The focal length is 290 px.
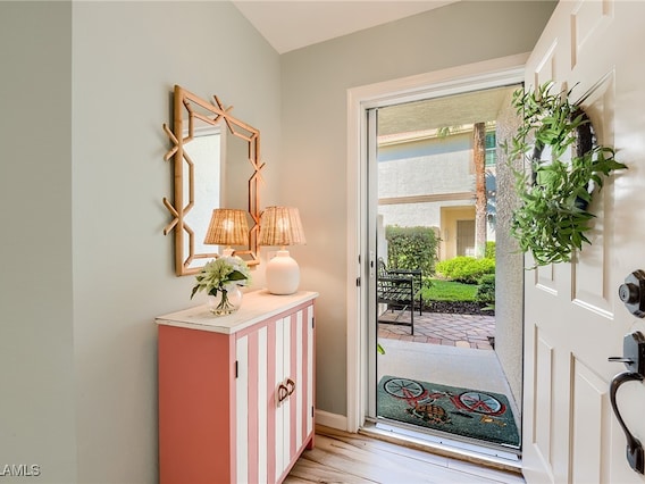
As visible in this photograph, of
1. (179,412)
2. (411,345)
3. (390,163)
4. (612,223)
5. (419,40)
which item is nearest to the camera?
(612,223)

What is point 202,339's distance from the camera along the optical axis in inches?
43.6

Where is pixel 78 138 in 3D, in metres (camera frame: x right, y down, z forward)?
(-0.82, -0.35, 0.98)

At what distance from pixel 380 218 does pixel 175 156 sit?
1341 millimetres

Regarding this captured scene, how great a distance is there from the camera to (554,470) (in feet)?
3.67

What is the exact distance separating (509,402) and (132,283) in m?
2.39

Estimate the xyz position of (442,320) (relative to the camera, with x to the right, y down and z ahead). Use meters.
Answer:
(0.98, 0.64, 2.34)

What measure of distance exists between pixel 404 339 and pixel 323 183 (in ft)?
4.95

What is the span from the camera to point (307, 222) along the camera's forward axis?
198 cm

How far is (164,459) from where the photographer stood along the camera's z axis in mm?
1192

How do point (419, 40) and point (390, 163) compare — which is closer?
point (419, 40)

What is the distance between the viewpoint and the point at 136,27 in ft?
3.78

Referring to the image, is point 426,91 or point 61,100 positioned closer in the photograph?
point 61,100

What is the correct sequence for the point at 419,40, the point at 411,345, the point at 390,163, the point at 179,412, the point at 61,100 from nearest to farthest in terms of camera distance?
the point at 61,100
the point at 179,412
the point at 419,40
the point at 390,163
the point at 411,345

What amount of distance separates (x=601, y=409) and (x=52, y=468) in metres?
1.78

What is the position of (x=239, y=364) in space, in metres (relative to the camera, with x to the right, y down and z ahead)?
(-0.32, 0.47, 1.11)

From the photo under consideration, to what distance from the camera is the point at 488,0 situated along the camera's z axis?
59.3 inches

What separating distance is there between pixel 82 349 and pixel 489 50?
2.26 metres

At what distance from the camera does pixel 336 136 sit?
1.88 m

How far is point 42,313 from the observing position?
100cm

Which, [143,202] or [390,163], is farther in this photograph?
[390,163]

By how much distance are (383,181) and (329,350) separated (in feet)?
4.06

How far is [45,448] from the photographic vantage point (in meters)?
1.01
